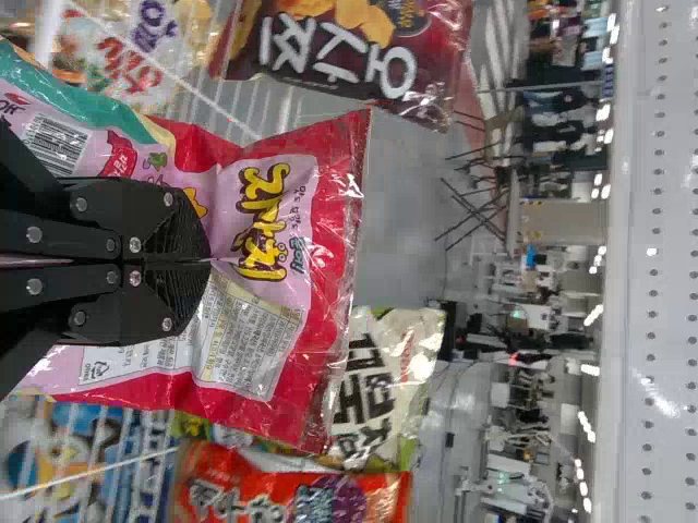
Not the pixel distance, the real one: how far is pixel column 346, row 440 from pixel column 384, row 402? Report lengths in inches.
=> 1.7
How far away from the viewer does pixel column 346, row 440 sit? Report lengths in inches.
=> 13.9
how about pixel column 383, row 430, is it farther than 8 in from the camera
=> Yes
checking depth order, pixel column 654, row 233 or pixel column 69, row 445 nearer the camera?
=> pixel column 654, row 233
